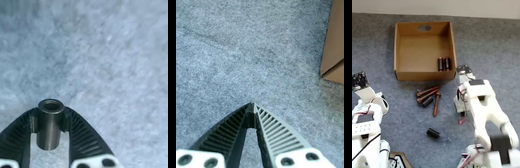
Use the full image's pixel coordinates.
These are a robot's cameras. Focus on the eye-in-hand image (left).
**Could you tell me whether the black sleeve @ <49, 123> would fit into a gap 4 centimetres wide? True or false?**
True.

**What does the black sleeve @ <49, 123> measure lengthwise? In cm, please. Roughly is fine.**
4 centimetres.

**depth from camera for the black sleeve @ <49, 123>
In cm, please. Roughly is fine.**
11 centimetres.

